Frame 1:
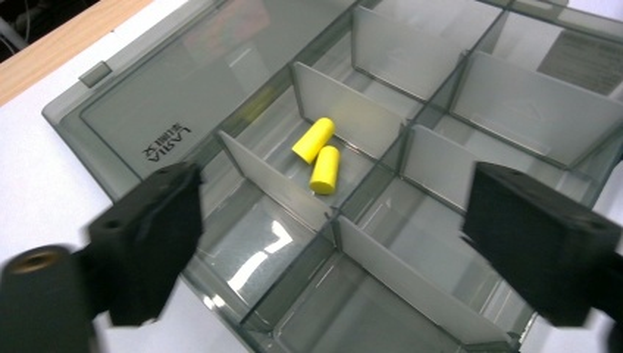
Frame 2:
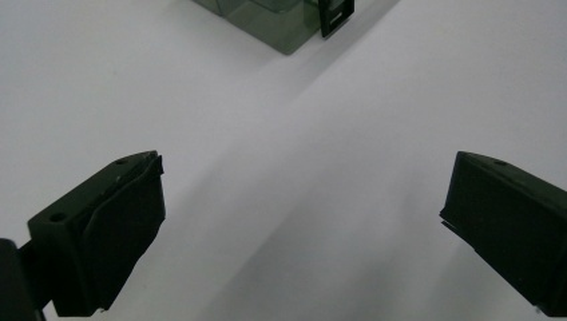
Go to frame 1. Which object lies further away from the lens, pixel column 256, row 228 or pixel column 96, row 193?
Pixel column 96, row 193.
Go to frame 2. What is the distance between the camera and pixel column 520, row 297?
4.2 inches.
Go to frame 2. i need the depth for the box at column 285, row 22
6.1 inches.
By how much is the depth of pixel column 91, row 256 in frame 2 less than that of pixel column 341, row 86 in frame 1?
3.1 inches.
